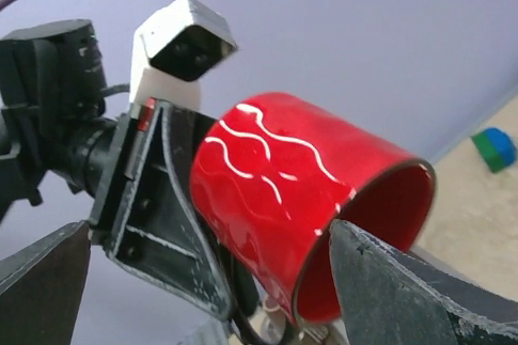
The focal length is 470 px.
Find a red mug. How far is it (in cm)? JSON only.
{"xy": [294, 171], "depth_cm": 18.2}
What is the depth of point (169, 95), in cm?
28.9
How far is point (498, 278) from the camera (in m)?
0.541
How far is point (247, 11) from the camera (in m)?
0.673
